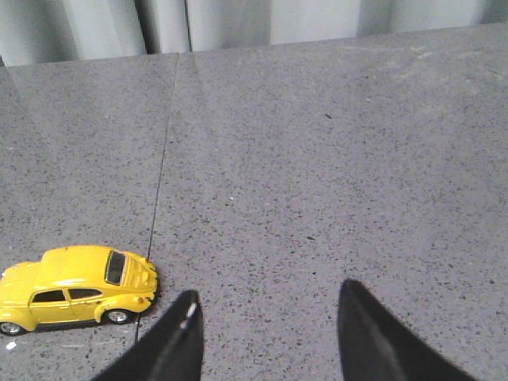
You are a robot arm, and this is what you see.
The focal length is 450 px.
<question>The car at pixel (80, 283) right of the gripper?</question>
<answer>No.</answer>
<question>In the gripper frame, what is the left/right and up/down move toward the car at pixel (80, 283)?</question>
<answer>Shift 11.8 cm to the left and 7.8 cm down.</answer>
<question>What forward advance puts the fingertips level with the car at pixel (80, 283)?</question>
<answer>It's 14.5 cm.</answer>
